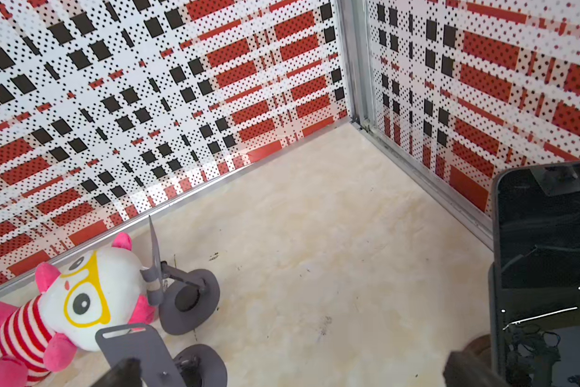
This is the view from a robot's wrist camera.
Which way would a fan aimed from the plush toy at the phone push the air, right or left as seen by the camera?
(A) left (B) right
B
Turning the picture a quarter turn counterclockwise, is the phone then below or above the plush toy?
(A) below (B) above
B
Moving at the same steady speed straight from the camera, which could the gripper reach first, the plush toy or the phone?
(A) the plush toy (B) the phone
B
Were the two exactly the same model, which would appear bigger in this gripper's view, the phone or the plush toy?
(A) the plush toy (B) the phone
B
